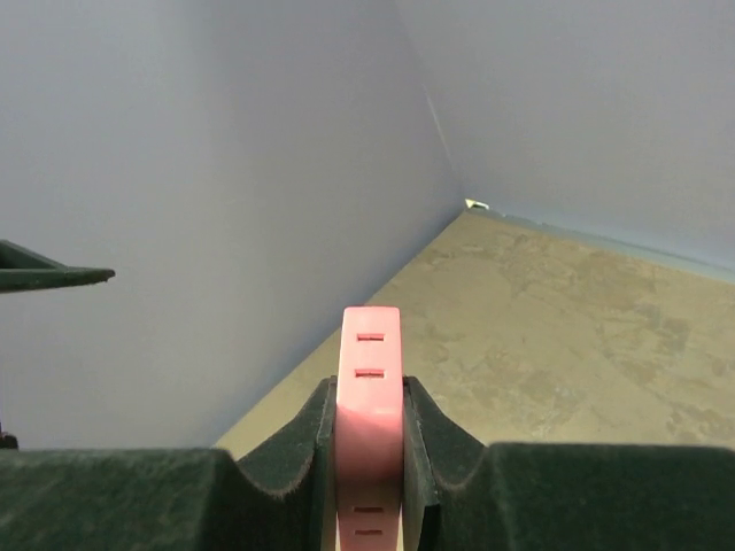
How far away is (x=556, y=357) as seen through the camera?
604 mm

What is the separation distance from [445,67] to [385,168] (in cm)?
17.8

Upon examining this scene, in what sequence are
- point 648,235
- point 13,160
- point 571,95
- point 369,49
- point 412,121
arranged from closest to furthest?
point 13,160
point 571,95
point 648,235
point 369,49
point 412,121

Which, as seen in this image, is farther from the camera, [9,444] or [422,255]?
[422,255]

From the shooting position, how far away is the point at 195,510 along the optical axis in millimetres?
31

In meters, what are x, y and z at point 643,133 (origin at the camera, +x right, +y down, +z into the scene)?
(0.325, -0.167, 0.579)

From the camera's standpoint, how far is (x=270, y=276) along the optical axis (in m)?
0.758

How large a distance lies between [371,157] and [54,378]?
21.29 inches

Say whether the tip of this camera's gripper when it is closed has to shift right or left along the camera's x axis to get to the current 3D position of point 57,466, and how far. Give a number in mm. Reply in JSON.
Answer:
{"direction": "left", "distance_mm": 22}

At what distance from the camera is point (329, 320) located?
84.5 centimetres

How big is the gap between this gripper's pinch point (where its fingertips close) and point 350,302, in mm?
714

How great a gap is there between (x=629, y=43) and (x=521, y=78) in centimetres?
15.7

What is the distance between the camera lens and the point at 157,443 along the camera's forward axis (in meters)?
0.730

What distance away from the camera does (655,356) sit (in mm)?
551

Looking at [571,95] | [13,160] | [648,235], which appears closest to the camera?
[13,160]

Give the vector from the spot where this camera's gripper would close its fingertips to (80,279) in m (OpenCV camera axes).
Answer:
(-0.105, -0.027, 0.034)

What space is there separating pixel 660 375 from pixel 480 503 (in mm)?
598

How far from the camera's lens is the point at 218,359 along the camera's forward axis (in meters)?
0.747

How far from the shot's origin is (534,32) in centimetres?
60.1

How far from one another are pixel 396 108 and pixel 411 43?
0.099 meters

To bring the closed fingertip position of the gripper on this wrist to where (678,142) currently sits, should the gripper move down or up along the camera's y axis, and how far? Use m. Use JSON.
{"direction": "up", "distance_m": 0.178}

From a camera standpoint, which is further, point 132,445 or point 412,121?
point 412,121

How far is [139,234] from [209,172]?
120 millimetres

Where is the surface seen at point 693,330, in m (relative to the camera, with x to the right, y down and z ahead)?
(0.369, 0.062, 0.554)

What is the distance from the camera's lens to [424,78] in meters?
0.808

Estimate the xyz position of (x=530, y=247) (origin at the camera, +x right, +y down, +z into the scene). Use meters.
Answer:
(0.251, -0.043, 0.766)

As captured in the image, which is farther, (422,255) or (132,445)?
(422,255)
